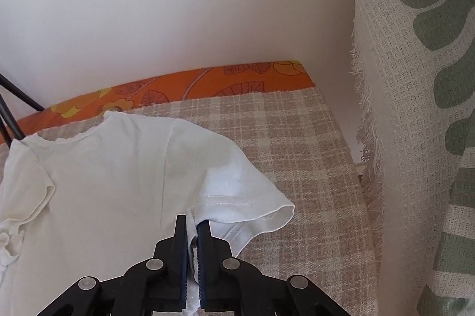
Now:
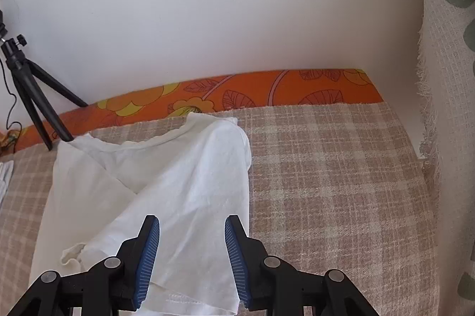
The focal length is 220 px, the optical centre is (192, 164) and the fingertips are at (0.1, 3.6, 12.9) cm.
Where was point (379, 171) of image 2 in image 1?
[286, 159]
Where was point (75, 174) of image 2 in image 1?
[20, 167]
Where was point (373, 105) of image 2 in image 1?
[295, 92]
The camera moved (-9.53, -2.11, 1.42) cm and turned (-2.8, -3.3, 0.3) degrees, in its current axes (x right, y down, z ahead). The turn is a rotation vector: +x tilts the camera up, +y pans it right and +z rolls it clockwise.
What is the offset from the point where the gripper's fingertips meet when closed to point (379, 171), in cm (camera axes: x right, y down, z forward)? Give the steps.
Match in image 1: (286, 159)
Lens distortion: too large to triangulate
Depth by eye ≈ 16.2 cm
Right of the camera ≈ 19.0 cm
Down from the camera ≈ 0.7 cm
Offset = (right, down, depth) − fingertips = (19.0, 0.7, 16.2) − (0.1, 3.6, 12.9) = (18.9, -2.9, 3.3) cm
Between the fingers? no
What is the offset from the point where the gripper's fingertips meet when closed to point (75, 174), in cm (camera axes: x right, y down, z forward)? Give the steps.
Match in image 1: (20, 167)
Lens distortion: too large to triangulate
Depth by eye ≈ 26.1 cm
Right of the camera ≈ -15.4 cm
Down from the camera ≈ 1.2 cm
Offset = (right, down, depth) − fingertips = (-15.4, 1.2, 26.1) − (0.1, 3.6, 12.9) = (-15.5, -2.4, 13.2) cm
Between the fingers? no
